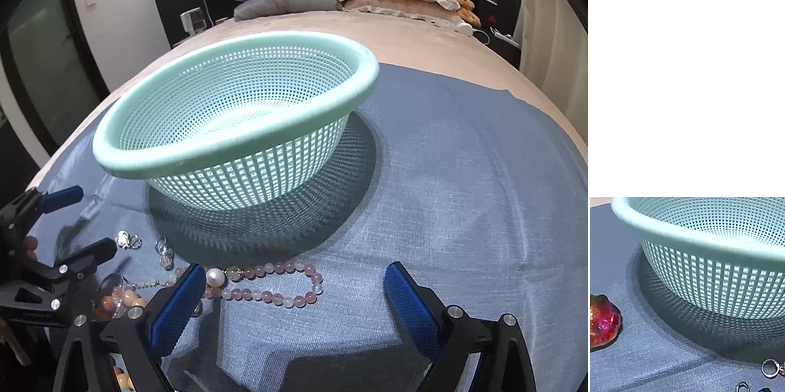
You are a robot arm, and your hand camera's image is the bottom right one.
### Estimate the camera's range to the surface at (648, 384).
13.2 cm

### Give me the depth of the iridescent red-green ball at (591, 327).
14.6 cm

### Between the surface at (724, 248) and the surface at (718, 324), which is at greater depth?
The surface at (718, 324)

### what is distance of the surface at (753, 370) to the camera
14.1 cm

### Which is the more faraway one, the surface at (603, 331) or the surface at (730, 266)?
The surface at (603, 331)

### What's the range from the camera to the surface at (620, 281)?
20.2 cm

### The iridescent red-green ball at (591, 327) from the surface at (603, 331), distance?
0.9 cm

